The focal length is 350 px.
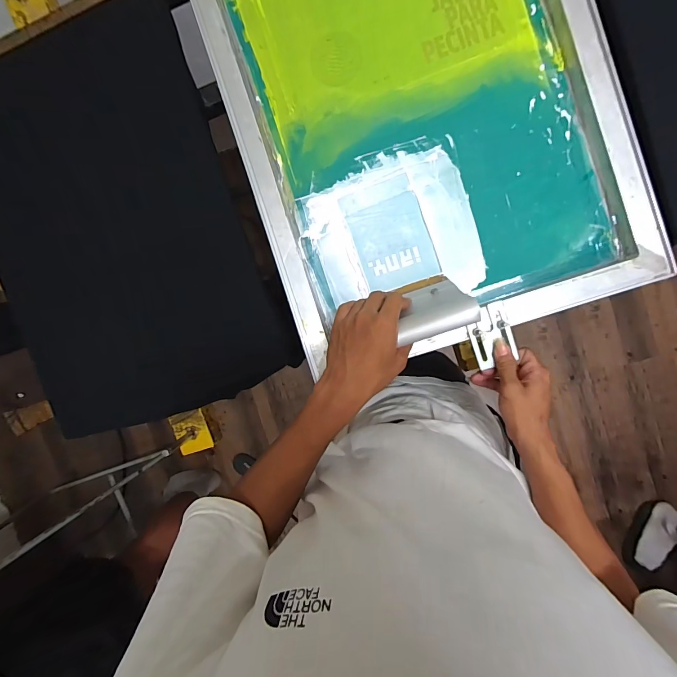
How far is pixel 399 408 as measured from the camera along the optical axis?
19.95 inches

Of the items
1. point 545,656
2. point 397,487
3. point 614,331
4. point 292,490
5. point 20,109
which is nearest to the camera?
point 545,656

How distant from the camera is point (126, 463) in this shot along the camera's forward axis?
1389mm

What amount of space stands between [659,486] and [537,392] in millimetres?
1444

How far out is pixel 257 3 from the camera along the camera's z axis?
0.490 meters

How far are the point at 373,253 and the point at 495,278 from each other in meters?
0.167

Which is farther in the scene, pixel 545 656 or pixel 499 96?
pixel 499 96

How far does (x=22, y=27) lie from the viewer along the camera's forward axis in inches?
21.32

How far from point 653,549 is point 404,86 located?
1.775 metres

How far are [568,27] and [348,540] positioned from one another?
2.027 feet

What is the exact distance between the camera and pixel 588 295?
44.0cm

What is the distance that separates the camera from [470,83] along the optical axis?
45.6cm

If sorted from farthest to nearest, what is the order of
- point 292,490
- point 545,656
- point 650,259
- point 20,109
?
point 20,109, point 650,259, point 292,490, point 545,656

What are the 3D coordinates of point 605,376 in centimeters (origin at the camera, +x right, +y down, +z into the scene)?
(99.6, 14.2, 130.3)

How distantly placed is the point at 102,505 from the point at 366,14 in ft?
5.823

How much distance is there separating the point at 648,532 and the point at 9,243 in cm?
205.8

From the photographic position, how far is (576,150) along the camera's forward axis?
1.481ft

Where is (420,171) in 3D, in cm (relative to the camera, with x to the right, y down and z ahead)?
(11.1, -22.6, 47.5)

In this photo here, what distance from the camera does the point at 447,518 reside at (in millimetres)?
270

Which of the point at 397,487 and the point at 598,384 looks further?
the point at 598,384

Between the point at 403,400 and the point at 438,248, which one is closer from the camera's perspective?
the point at 438,248

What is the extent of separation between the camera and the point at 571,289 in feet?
1.438

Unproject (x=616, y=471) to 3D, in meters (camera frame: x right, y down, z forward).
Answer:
(1.064, 0.509, 1.336)
